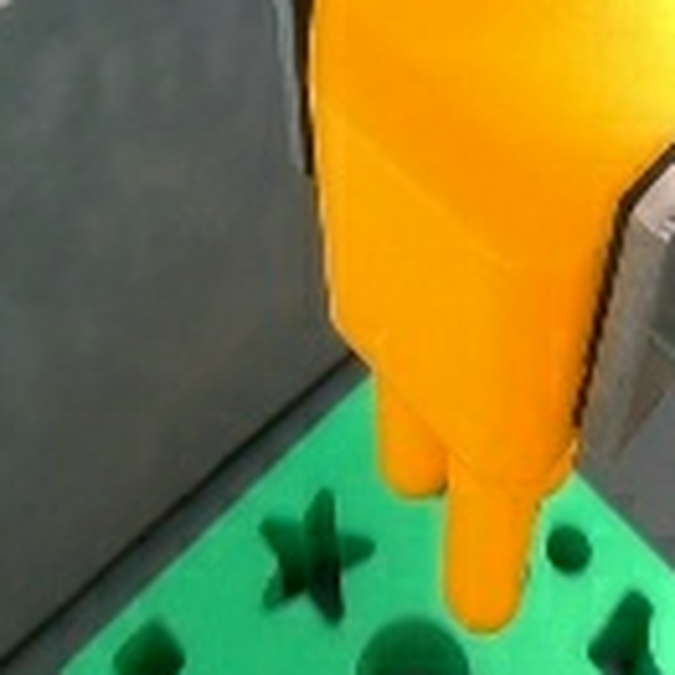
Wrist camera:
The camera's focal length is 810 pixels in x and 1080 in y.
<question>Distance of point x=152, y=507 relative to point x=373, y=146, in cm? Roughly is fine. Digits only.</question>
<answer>34</answer>
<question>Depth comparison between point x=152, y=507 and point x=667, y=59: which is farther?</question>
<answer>point x=152, y=507</answer>
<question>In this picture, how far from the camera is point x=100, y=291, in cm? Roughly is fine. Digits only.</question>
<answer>41</answer>
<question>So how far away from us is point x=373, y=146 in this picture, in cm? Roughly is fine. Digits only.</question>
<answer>12</answer>
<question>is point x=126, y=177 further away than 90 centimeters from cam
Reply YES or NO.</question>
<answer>NO</answer>
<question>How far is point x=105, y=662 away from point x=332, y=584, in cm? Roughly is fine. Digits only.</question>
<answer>12</answer>
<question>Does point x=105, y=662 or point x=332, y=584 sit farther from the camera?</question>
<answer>point x=332, y=584</answer>
